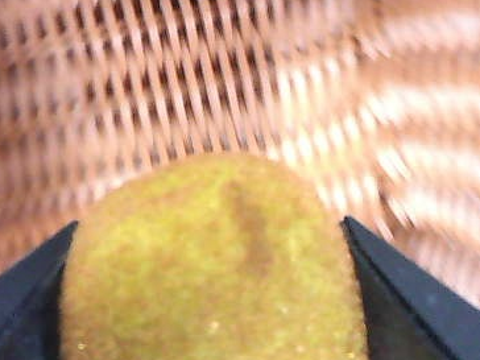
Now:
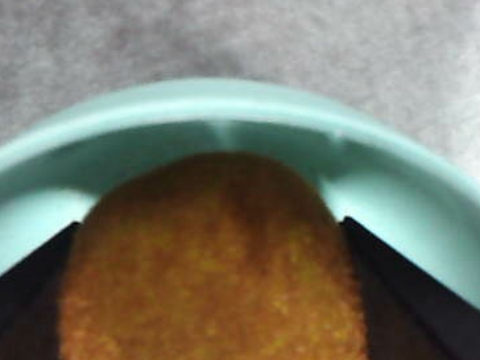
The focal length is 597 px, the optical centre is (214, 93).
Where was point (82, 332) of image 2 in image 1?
moved
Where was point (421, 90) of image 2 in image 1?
out of view
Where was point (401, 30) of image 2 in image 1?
out of view
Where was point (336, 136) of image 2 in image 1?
out of view
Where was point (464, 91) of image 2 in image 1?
out of view
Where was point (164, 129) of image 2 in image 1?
out of view
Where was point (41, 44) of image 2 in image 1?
out of view
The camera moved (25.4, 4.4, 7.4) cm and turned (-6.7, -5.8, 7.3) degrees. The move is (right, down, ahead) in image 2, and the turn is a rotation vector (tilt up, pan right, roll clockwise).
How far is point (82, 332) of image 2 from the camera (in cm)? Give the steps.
Same point in image 1: it moved, so can't triangulate
Depth ≈ 9.5 cm
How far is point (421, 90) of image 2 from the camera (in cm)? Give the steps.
Same point in image 1: out of view, so can't triangulate
Depth ≈ 14.3 cm
